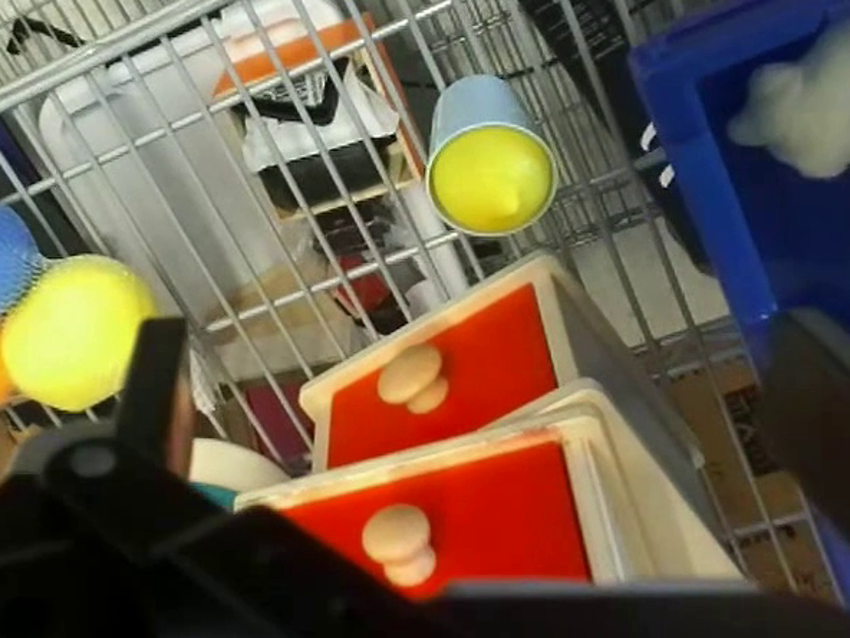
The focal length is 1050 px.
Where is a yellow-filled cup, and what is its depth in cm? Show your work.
Location: (490, 178)
Edges: (430, 155), (553, 155)
Span in the image = 553 - 430 = 123 px
Real span ≈ 4.6 cm
Distance from the camera = focal length * real span / span in the image = 1050 * 4.6 / 123 = 39.3 cm
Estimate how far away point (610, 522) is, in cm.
34.9
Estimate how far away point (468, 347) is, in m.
0.47
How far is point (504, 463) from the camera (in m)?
0.39
